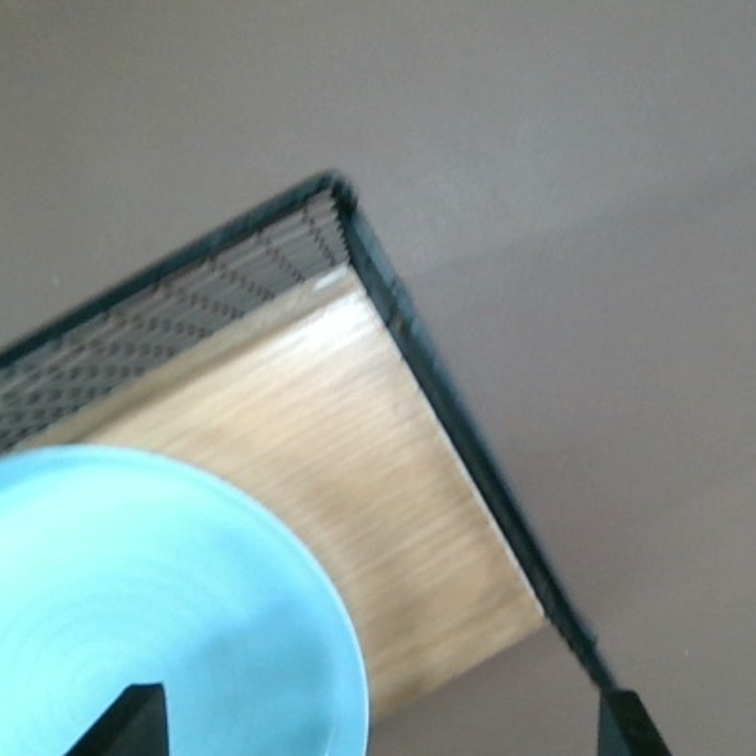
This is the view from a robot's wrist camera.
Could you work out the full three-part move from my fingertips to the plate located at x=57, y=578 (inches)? left: 4.8 inches, up: 0.0 inches, forward: 3.7 inches
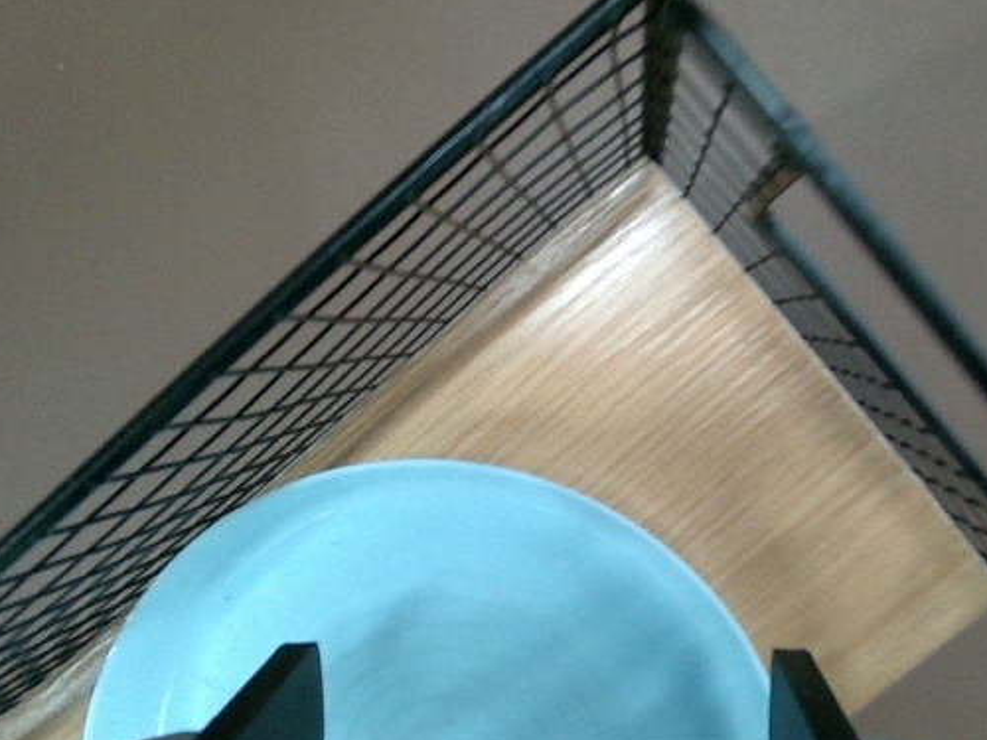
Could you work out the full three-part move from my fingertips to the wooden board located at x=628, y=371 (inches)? right: 0.7 inches, up: 2.3 inches, forward: 1.9 inches
